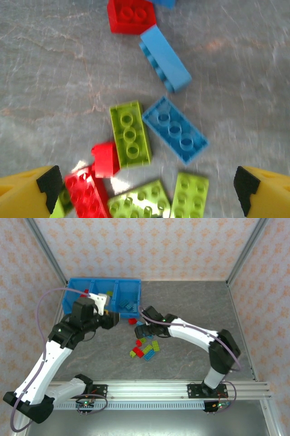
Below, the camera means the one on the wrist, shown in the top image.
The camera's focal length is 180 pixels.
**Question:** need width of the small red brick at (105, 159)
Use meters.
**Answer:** Probably around 0.024 meters.

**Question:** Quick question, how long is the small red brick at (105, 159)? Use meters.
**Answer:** Roughly 0.034 meters.

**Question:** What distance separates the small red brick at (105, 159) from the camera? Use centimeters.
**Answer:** 17.4 centimeters or so.

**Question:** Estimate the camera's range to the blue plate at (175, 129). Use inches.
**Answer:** I'd estimate 6.9 inches.

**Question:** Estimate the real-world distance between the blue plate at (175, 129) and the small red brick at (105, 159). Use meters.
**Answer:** My estimate is 0.075 meters.

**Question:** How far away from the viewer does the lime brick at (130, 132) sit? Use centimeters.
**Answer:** 18.4 centimeters.

